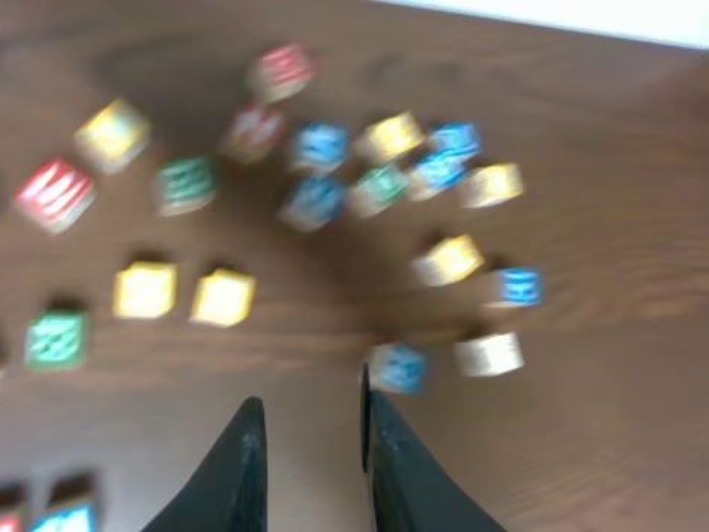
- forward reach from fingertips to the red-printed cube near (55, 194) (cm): 23.6
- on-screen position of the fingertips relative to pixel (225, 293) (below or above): below
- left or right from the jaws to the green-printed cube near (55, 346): left
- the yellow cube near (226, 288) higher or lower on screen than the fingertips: higher
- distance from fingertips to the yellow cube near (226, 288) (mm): 254
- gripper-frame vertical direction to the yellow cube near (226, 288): down
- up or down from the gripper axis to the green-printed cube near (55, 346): down
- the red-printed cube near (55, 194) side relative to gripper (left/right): left
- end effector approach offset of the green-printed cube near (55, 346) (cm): 17.9
